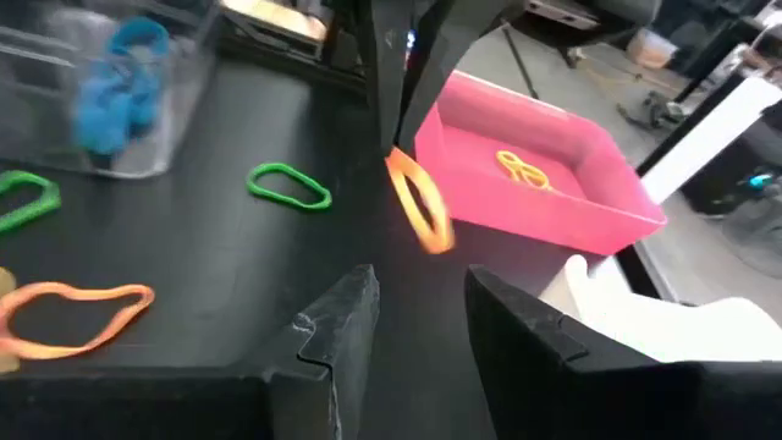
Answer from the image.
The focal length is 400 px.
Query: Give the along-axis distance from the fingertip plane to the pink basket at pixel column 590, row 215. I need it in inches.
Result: 10.5 in
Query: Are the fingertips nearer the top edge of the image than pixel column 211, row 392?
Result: yes
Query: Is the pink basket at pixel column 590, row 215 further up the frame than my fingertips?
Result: yes
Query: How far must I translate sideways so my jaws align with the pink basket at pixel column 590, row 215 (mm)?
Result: right: 185 mm
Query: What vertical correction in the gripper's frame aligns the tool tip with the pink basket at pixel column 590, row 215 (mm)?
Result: down: 79 mm
